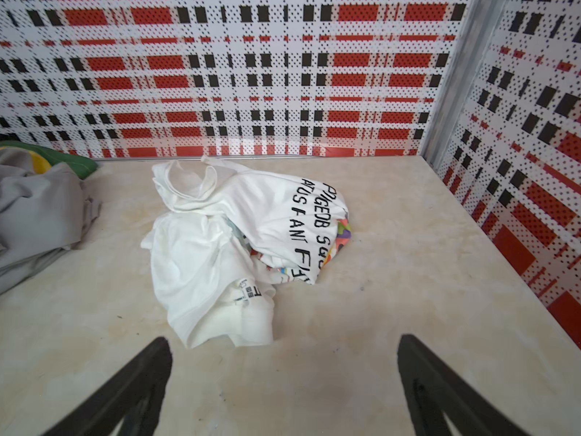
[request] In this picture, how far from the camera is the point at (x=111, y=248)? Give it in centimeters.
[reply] 35.1cm.
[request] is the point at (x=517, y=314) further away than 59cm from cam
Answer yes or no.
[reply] No.
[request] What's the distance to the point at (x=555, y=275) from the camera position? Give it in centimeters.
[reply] Around 32.5cm.
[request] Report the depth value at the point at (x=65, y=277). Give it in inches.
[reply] Approximately 12.4in.
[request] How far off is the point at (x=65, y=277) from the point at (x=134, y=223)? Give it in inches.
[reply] About 4.2in apart.
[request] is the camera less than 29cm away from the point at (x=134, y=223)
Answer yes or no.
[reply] No.
